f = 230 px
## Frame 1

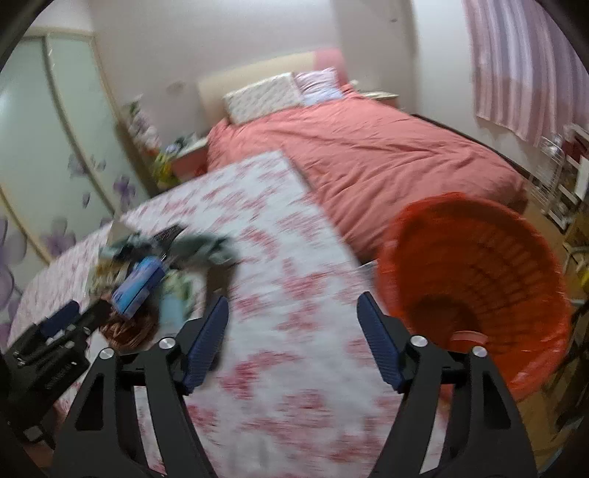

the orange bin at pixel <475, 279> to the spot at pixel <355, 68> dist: 8.4 ft.
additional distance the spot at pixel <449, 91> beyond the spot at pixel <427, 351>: 5.5 ft.
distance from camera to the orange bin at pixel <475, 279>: 1.0 ft.
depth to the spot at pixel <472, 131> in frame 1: 5.7 ft.
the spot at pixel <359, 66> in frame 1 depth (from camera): 6.3 ft.
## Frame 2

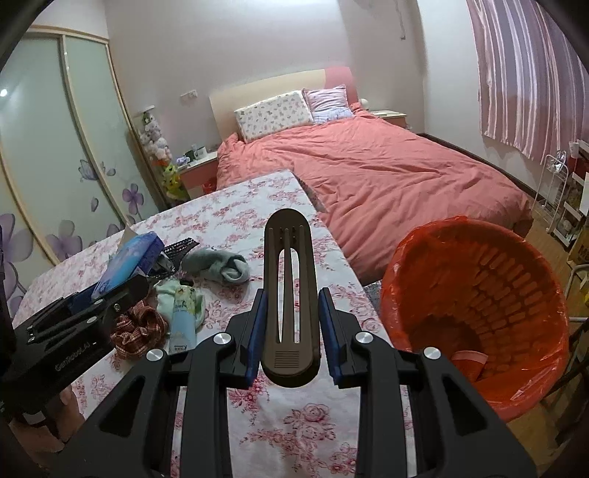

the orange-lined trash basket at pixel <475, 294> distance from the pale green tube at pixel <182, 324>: 1.5 ft.
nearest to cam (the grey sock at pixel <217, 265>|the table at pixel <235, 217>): The grey sock.
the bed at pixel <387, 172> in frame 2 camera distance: 3.2 ft.
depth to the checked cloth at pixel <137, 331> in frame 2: 0.6 ft.
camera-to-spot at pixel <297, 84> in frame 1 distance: 5.8 ft.
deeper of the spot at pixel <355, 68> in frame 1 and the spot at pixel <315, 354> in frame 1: The spot at pixel <355, 68> in frame 1.
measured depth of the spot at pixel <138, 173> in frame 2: 5.9 ft.
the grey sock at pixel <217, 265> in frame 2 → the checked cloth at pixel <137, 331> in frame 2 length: 0.4 ft.
